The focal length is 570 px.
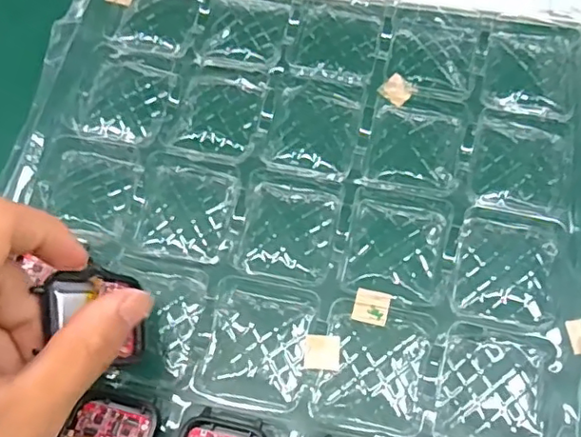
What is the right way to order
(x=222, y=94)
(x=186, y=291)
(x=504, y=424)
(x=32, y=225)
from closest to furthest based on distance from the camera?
(x=32, y=225), (x=504, y=424), (x=186, y=291), (x=222, y=94)

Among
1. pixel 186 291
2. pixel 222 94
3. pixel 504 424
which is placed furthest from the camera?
pixel 222 94

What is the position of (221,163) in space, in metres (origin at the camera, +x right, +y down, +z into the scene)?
(-0.034, -0.025, 0.286)

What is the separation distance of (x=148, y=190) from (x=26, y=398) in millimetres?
128

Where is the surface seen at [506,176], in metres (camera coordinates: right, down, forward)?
(0.102, -0.019, 0.273)

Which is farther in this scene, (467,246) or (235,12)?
(235,12)

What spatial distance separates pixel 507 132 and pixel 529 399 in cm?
12.9

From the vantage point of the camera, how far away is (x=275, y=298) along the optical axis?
252mm

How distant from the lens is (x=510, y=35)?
0.310m

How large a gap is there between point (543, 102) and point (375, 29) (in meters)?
0.096

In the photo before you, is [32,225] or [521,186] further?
[521,186]

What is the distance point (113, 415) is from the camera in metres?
0.228

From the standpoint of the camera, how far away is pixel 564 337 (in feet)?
0.779

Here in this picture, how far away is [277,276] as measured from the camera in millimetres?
256

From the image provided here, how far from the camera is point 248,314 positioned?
24.8 centimetres

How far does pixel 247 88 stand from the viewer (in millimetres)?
305

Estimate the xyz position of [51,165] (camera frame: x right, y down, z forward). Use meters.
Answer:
(-0.117, -0.024, 0.289)

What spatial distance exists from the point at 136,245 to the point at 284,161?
8.1 centimetres

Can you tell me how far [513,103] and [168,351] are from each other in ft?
0.669

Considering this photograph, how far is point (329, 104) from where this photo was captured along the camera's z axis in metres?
0.299

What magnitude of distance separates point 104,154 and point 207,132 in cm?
5.4

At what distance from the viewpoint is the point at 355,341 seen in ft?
0.783

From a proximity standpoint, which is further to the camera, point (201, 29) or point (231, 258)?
point (201, 29)
